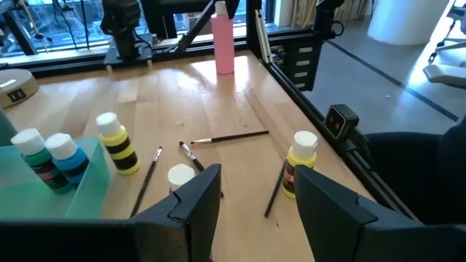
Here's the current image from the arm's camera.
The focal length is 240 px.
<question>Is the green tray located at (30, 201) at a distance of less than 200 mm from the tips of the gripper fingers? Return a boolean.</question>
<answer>False</answer>
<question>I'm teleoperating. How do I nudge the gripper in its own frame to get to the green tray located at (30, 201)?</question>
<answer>Left: 301 mm / down: 148 mm / forward: 180 mm</answer>
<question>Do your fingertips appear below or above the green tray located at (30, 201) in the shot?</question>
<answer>Above</answer>
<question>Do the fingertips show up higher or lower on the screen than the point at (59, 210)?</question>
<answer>Higher</answer>
